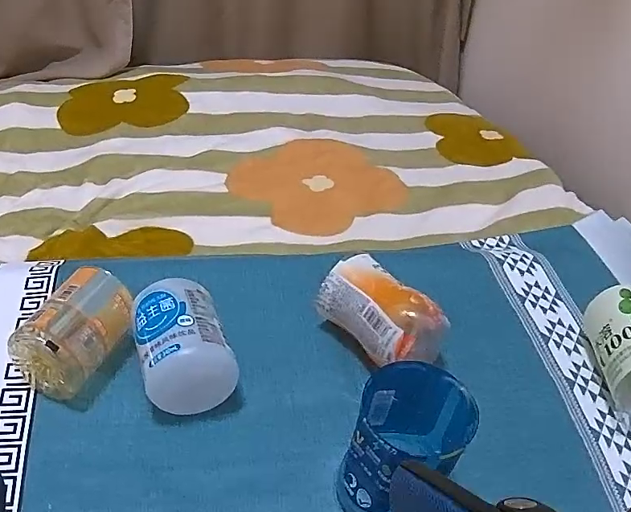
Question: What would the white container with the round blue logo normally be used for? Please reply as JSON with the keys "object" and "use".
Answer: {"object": "plastic bottle", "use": "holding a drink"}

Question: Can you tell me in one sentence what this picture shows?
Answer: Several plastic containers sit on a patterned covering in front of a bed with a striped, floral cover, with part of a dark gripper visible at the bottom.

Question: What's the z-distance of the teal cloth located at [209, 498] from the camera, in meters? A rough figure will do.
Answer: 0.34 metres.

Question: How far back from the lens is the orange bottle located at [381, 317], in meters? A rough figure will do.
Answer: 0.41 metres.

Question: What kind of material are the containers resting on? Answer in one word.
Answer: Cloth

